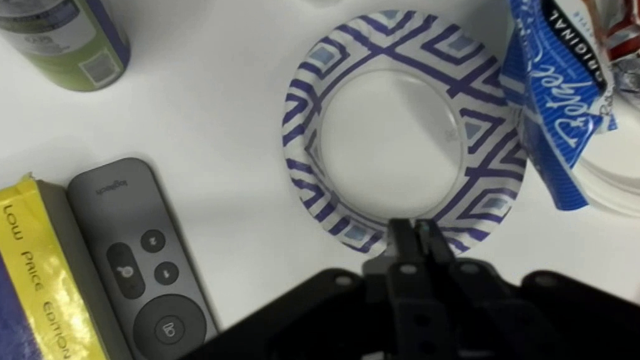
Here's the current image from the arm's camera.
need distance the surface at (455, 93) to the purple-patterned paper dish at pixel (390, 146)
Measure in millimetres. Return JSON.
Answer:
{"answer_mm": 56}
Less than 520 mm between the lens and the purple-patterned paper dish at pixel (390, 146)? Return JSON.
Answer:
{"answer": true}
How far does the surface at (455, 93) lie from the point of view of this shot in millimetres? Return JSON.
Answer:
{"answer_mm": 303}
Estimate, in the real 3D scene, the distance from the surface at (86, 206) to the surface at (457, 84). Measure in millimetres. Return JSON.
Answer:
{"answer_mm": 234}
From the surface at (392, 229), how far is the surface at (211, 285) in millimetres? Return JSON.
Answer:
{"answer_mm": 146}
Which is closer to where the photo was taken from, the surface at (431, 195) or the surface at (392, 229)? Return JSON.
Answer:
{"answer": "surface at (392, 229)"}
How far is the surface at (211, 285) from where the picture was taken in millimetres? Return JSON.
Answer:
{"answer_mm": 266}
